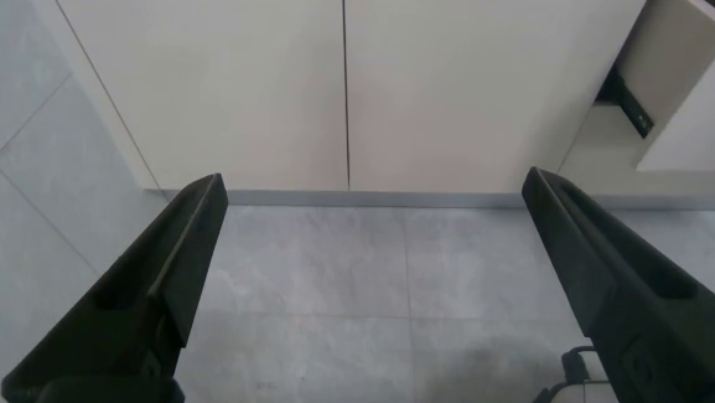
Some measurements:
1. what is distance of the spot at (383, 216) to the camera
Measure in millimetres.
Approximately 983 millimeters
2. what is distance of the spot at (191, 148) to the camera
Measure in millimetres.
Approximately 785 millimeters
3. what is distance of the spot at (597, 94) to the camera
Measure in millimetres.
Approximately 699 millimeters
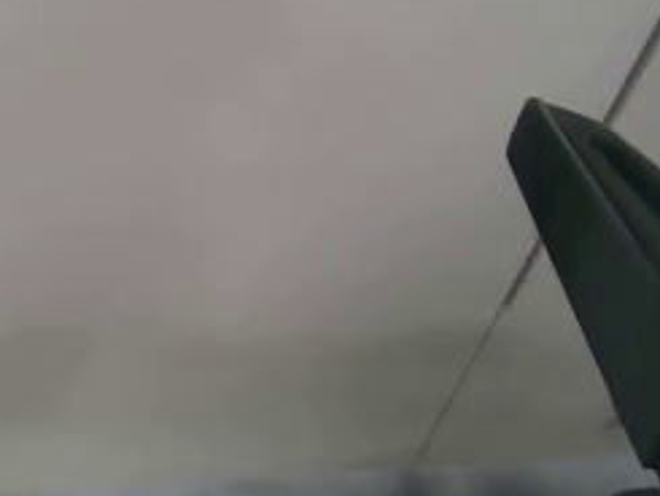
4. what is distance of the spot at (230, 489) to the camera
Measure in millimetres.
Approximately 776 millimeters
5. what is distance of the spot at (348, 49) to the camera
Measure in millimetres.
Approximately 320 millimeters
6. what is distance of the spot at (308, 55) to the camera
Measure in millimetres.
Approximately 318 millimeters
